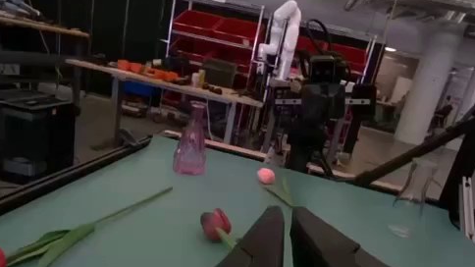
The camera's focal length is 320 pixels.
Q1. In the direction the gripper is pointing, how far off is the long leaf located at (x=85, y=229)? No need to be exact. Don't use digits.
A1. twenty-five centimetres

Q2. Give the horizontal offset in the image from the fingertips to the long leaf located at (x=85, y=229). No need to be exact. Don't use digits.
A2. twenty-three centimetres left

